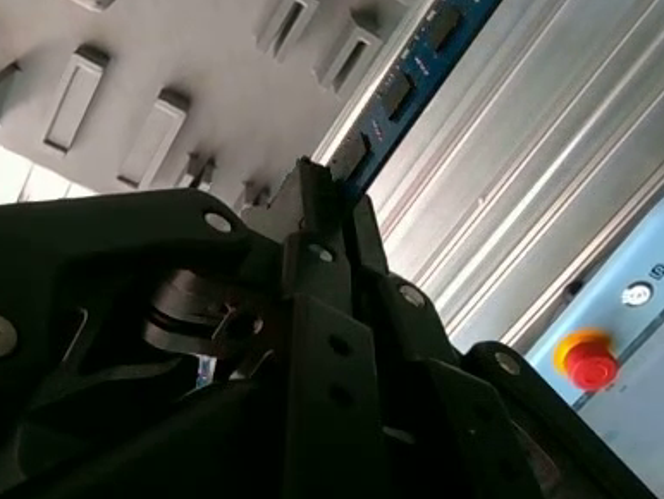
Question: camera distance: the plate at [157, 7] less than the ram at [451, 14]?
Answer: no

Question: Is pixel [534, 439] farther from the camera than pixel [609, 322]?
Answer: no

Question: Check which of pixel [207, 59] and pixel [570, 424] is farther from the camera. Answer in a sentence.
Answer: Pixel [207, 59] is farther.

